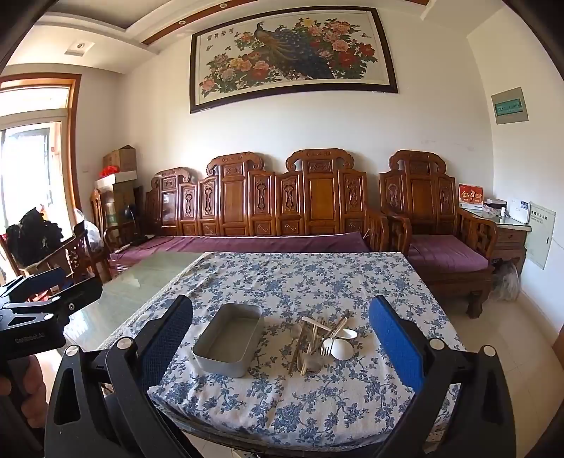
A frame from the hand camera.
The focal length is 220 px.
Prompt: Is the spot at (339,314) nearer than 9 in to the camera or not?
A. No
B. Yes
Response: A

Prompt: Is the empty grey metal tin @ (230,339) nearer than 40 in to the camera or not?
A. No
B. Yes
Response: B

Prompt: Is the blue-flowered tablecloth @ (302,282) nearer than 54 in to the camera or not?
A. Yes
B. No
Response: A

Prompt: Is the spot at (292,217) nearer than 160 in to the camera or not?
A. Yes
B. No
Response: A

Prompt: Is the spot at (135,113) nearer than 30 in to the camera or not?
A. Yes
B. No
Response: B

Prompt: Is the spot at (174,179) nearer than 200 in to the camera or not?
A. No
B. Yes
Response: B

